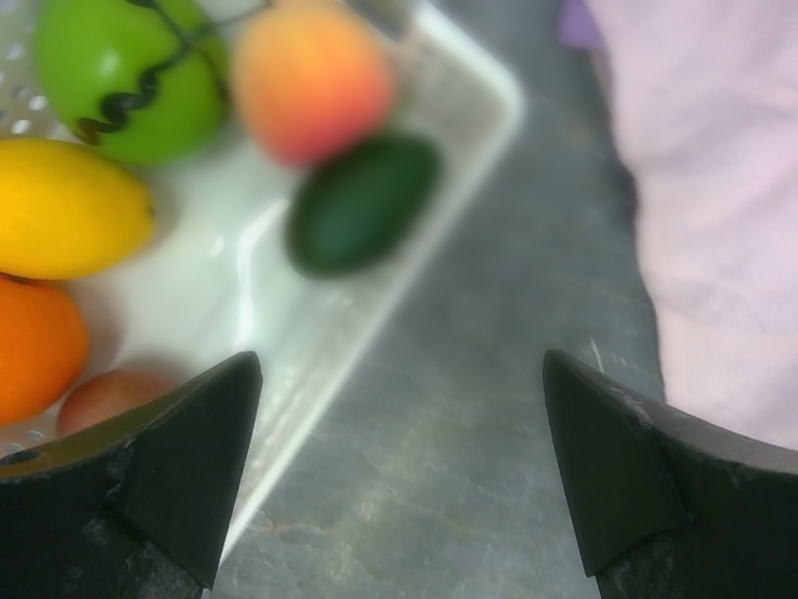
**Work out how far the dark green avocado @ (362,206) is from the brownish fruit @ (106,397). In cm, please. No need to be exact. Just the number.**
16

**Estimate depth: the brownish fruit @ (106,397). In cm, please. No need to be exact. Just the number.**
24

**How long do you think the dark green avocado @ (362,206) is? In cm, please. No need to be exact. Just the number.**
10

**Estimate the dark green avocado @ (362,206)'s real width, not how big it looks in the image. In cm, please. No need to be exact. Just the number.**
5

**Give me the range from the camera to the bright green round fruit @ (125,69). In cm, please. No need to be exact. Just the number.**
20

